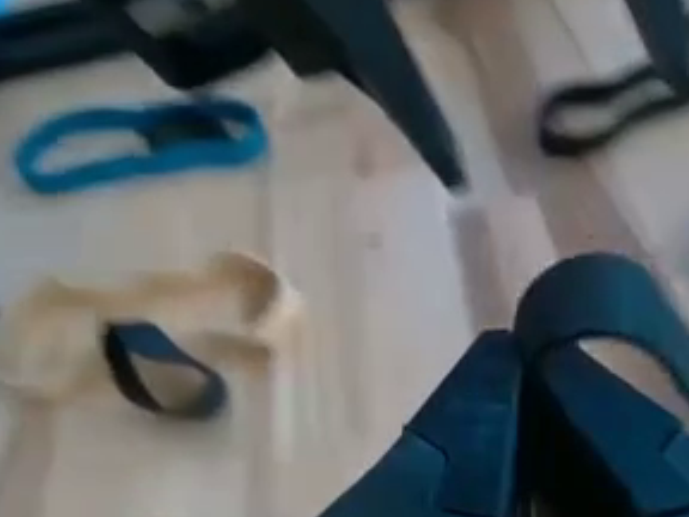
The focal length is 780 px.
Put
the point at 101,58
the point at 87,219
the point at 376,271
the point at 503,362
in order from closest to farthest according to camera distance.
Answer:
the point at 503,362 < the point at 376,271 < the point at 87,219 < the point at 101,58

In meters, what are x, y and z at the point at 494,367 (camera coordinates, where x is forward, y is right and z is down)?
(0.088, 0.017, 0.012)

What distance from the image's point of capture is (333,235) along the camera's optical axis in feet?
1.278

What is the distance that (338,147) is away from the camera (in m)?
0.436

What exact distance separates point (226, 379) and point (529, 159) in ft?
0.604

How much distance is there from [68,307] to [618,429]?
36.4 centimetres

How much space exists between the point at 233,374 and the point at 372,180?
0.127 metres

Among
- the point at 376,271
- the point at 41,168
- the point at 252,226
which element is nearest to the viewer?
the point at 376,271

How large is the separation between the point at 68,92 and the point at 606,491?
1.757ft

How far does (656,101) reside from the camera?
38.6cm

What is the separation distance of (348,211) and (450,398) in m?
0.321

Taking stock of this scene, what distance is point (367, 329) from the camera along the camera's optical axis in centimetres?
34.5

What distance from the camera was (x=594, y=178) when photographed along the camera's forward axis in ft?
1.217

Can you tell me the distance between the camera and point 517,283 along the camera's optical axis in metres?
0.340

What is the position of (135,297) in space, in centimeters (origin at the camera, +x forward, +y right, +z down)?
(39.2, -9.9, 1.9)

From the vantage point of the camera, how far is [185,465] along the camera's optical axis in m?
0.322

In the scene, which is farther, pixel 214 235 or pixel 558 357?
pixel 214 235

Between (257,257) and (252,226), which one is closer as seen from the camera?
(257,257)

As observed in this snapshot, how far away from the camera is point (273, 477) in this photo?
30.8 cm

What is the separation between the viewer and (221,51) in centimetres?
21.5

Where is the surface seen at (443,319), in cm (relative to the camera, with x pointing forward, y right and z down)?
(33.8, 4.4, 2.6)

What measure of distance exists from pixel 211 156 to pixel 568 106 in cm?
20.1

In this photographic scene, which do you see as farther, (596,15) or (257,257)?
(596,15)
